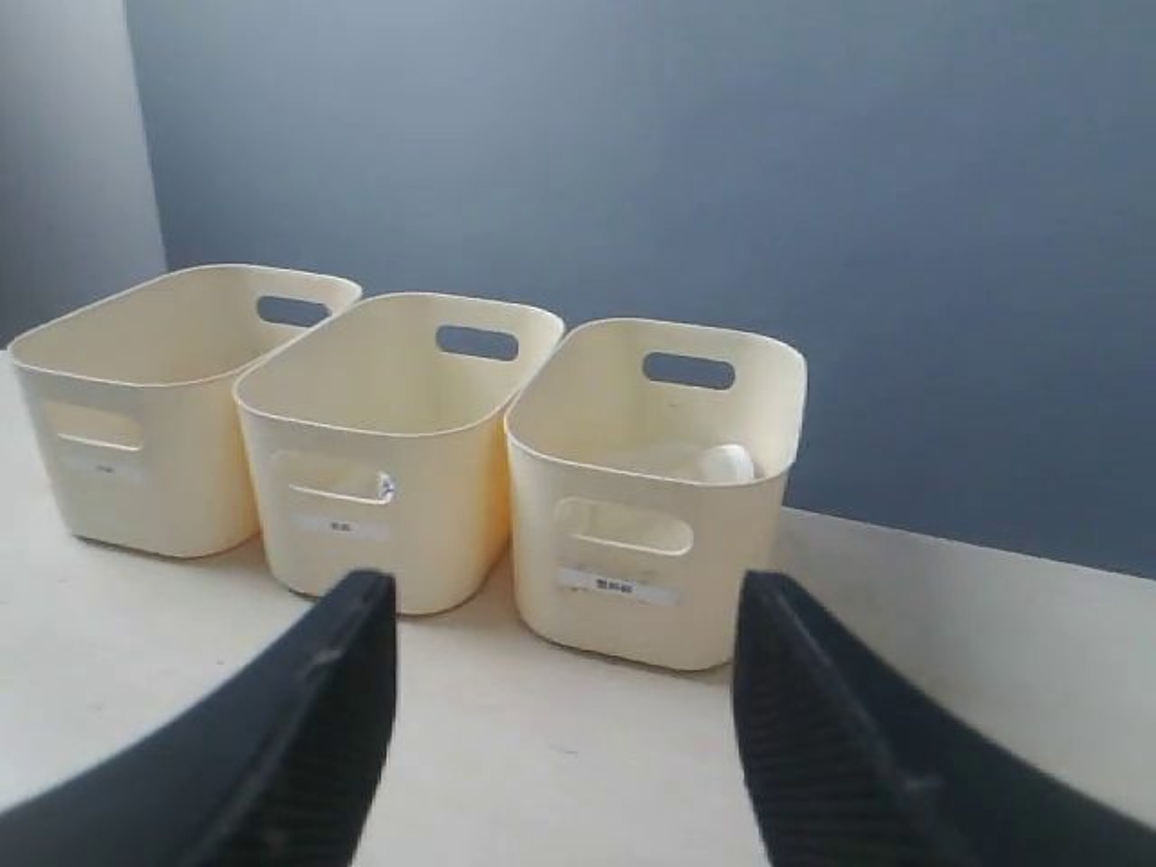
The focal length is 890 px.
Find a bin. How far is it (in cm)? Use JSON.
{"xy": [627, 387], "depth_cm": 72.7}
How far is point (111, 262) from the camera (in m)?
1.402
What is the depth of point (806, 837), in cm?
9.3
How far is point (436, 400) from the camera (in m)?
0.780
